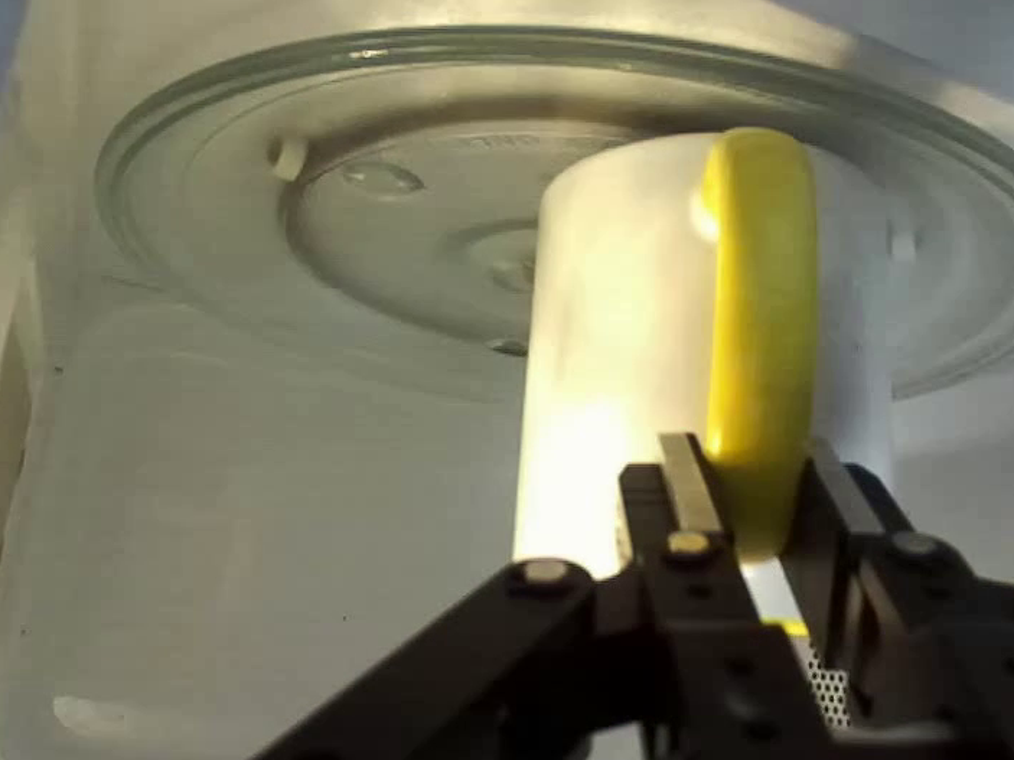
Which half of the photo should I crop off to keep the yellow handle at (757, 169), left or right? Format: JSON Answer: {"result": "left"}
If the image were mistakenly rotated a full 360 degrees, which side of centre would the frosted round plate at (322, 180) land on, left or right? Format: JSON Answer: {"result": "left"}
